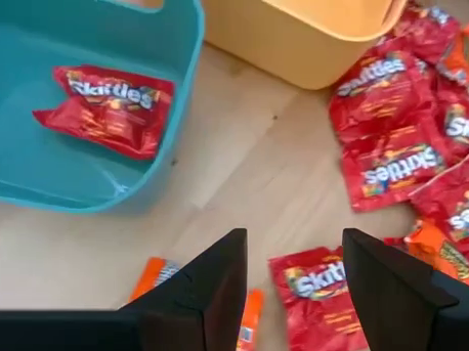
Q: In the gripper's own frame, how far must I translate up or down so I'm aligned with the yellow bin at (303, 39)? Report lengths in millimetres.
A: Up 72 mm
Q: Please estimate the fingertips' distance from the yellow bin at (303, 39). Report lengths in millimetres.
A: 149 mm
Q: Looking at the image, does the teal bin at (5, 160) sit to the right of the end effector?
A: Nope
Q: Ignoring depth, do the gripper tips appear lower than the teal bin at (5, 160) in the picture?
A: Yep
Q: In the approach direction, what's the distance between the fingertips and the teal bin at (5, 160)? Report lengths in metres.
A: 0.116 m
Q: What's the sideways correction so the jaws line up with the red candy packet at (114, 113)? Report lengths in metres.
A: Left 0.112 m
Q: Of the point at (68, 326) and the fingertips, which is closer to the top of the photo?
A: The fingertips
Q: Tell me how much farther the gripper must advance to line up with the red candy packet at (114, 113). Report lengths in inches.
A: 5.1 in
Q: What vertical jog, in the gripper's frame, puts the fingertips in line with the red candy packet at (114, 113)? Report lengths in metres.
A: Up 0.027 m
